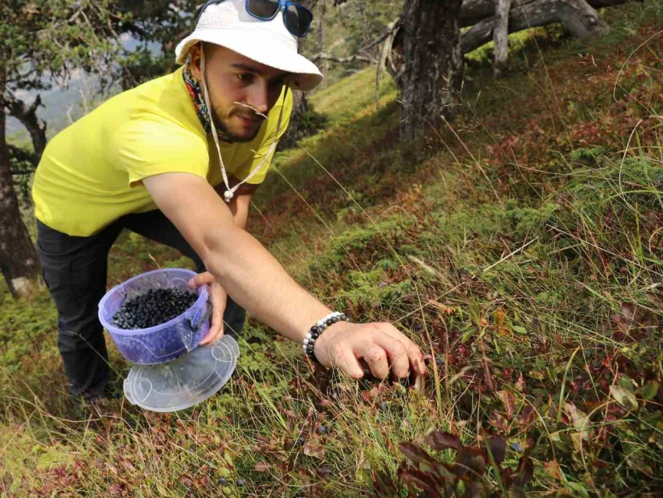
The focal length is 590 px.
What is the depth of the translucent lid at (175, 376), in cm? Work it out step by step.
Edges: (124, 395), (239, 356)
Physical size ≈ 23.5 cm
Size in pixels = sqrt((239 - 124)^2 + (395 - 356)^2) = 121 px
Distance = focal length * physical size / size in pixels = 590 * 23.5 / 121 = 114.6 cm
